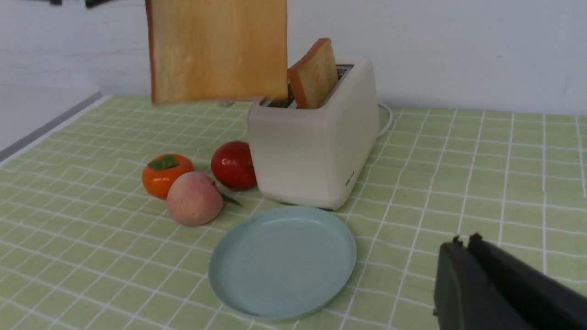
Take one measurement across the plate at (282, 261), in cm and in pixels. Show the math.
Real size ≈ 18.4 cm
Edges: (212, 287), (354, 241)
Apparent size = √((354 - 212)² + (287 - 241)²) = 149 px
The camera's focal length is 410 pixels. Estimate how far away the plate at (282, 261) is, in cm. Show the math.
Depth = focal length · real size / apparent size = 410 · 18.4 / 149 = 50.6 cm
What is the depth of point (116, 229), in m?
0.655
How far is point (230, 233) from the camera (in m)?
0.573
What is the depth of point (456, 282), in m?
0.090
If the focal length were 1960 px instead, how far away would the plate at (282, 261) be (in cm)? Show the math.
Depth = focal length · real size / apparent size = 1960 · 18.4 / 149 = 242.0 cm
